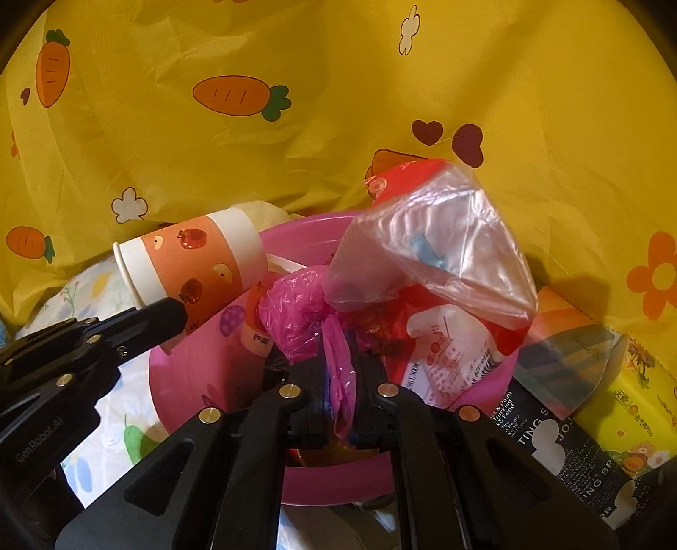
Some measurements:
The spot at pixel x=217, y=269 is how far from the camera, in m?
0.128 m or so.

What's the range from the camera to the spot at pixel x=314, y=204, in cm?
That's 51.0 cm.

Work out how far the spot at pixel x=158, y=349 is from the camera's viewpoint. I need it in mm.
136 mm from the camera.

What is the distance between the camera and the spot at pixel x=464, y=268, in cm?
About 6.6 cm from the camera.

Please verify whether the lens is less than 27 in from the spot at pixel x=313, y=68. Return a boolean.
true

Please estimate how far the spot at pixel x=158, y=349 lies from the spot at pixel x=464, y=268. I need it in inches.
It's about 6.9 in.

